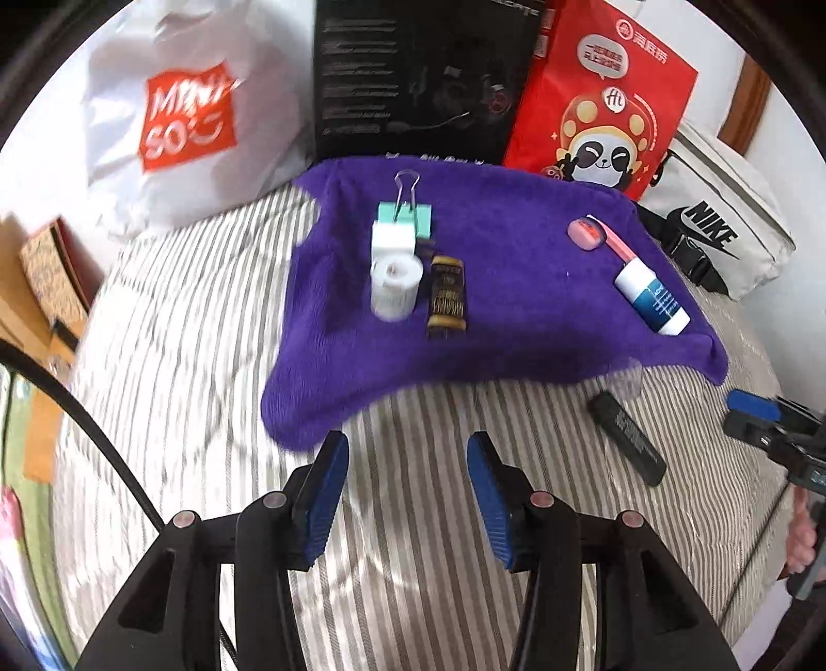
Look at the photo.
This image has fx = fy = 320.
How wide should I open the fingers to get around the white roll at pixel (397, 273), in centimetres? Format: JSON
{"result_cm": 2.6}
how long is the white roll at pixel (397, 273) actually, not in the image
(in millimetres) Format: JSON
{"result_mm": 41}
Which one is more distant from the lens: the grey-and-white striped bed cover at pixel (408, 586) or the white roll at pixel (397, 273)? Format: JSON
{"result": "white roll"}
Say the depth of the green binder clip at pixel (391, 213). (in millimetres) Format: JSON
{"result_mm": 226}
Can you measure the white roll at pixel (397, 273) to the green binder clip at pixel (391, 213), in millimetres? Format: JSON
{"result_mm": 79}
